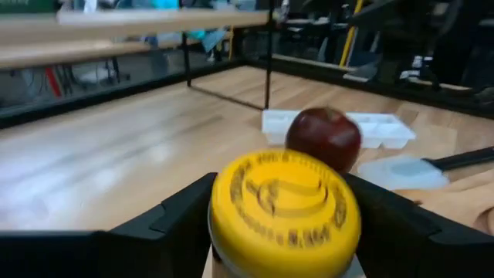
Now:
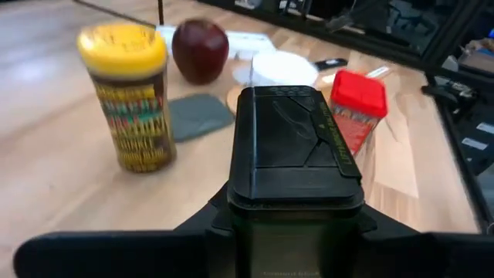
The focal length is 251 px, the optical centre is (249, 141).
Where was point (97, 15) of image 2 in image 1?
[206, 100]
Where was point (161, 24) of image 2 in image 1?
[266, 106]
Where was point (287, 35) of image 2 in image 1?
[415, 109]
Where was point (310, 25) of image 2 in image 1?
[449, 96]
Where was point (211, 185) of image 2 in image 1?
out of view
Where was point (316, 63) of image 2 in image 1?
[479, 152]
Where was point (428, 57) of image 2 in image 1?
out of view
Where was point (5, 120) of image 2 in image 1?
hidden
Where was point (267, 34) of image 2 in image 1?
[388, 110]
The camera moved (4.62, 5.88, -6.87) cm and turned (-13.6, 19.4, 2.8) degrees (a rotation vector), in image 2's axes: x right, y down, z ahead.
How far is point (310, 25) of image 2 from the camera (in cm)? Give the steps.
Same point in image 1: (449, 96)
Lens distortion: small
Corrected for the turn = (449, 96) rotated by (13.6, -19.4, -2.8) degrees = (341, 38)
Parallax in x = 341 - 310 = 31 px
Pixels from centre = 341 - 249 = 92 px
Depth = (focal length * move right - pixels from centre * move ahead) / parallax = (251 * 4.62 - 92 * (-6.87)) / 31 = (1159.62 - (-632.04)) / 31 = 1791.66 / 31 = 57.8 cm
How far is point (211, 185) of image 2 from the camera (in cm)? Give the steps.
Same point in image 1: out of view, so can't triangulate
Depth ≈ 21.7 cm
